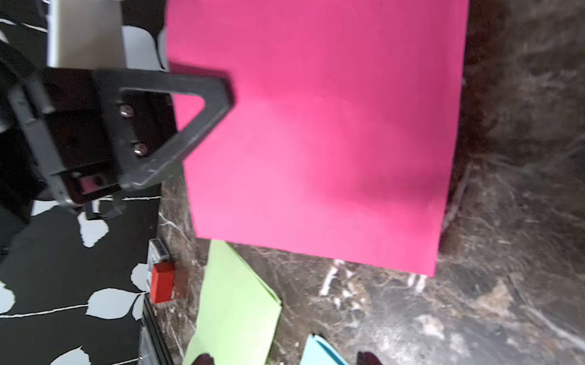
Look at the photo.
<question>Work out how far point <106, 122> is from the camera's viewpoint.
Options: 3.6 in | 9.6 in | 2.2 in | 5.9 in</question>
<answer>5.9 in</answer>
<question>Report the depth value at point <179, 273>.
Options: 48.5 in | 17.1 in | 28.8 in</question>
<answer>17.1 in</answer>
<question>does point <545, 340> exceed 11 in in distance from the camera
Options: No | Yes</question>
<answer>No</answer>
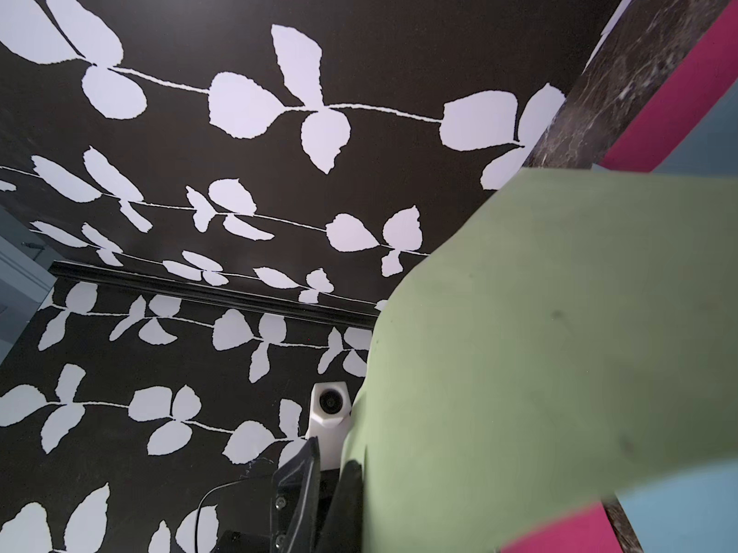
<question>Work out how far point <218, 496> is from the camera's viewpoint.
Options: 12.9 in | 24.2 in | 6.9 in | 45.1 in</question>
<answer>24.2 in</answer>
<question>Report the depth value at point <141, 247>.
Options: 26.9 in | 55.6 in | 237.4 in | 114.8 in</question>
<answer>26.9 in</answer>
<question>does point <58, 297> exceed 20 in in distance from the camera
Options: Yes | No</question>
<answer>Yes</answer>
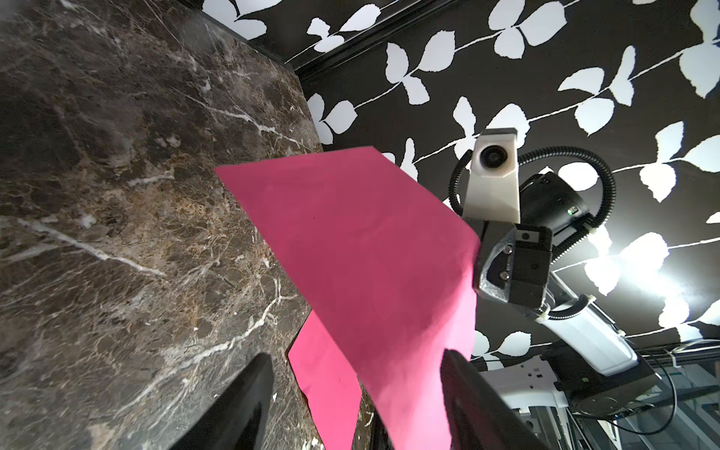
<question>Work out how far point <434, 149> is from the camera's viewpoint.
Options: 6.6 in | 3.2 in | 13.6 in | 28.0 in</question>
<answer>28.0 in</answer>
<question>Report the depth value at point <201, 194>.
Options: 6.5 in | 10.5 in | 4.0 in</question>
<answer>10.5 in</answer>
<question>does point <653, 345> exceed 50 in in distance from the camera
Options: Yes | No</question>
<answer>No</answer>
